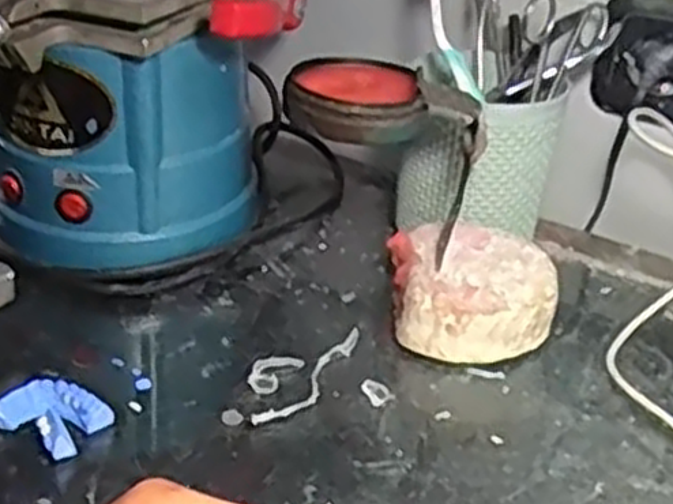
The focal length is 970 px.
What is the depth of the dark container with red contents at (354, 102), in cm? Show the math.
Endpoints: (284, 103), (424, 104)
Actual span: about 7.3 cm
Apparent span = sqrt((424 - 284)^2 + (104 - 103)^2) = 140 px
Distance from the camera = focal length * actual span / apparent span = 970 * 7.3 / 140 = 50.6 cm
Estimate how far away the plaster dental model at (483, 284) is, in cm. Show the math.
Endpoints: (395, 293), (558, 293)
Actual span: about 9.1 cm
Apparent span = 558 - 395 = 163 px
Distance from the camera = focal length * actual span / apparent span = 970 * 9.1 / 163 = 54.2 cm
